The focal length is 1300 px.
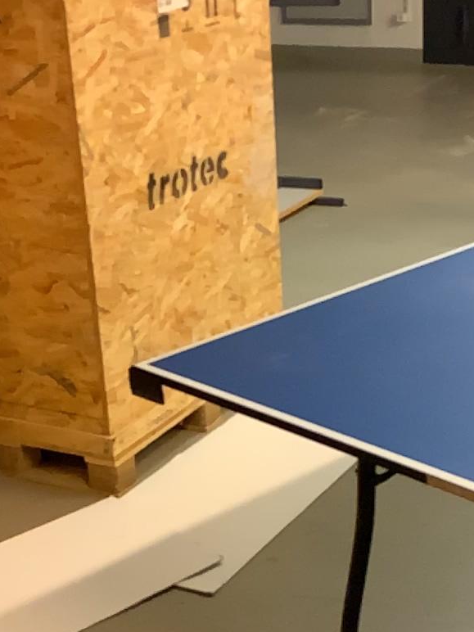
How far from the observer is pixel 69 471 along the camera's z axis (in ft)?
11.4

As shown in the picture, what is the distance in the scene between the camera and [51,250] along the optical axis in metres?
3.20

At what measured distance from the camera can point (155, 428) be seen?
351cm

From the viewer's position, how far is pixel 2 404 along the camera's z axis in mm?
3427

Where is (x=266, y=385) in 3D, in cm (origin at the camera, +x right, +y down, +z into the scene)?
(5, 11, 200)

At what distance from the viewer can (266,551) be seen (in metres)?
3.01

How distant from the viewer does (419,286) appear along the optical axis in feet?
7.78

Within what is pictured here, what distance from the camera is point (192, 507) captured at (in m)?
3.20

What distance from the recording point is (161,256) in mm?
3438

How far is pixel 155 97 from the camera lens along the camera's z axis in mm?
3315
